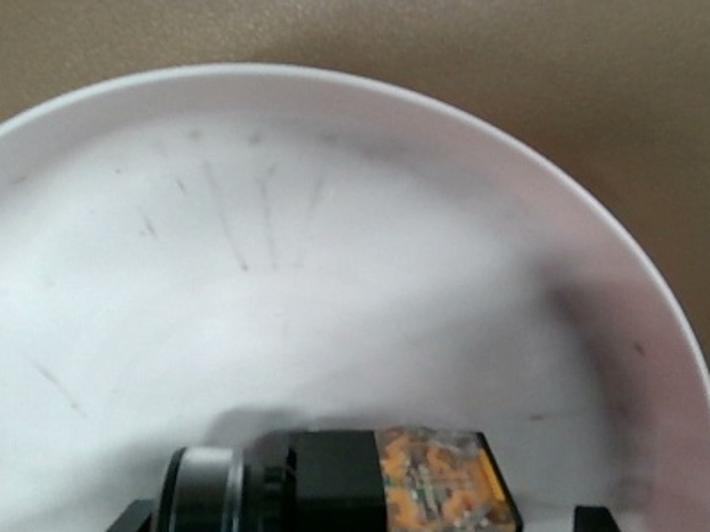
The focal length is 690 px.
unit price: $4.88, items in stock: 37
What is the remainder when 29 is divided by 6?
The remainder is 5.
camera to the spot seen at (x=383, y=511) distance pls
Roughly 126 millimeters
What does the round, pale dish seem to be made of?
Probably plastic
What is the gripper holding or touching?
It doesn't seem to be holding anything, though the bottom edge of the view is cut off.
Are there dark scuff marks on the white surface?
Yes, there are several dark scuffs and scratches on it.
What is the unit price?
$4.88
depth from camera for the surface at (x=646, y=98)
Roughly 129 millimeters
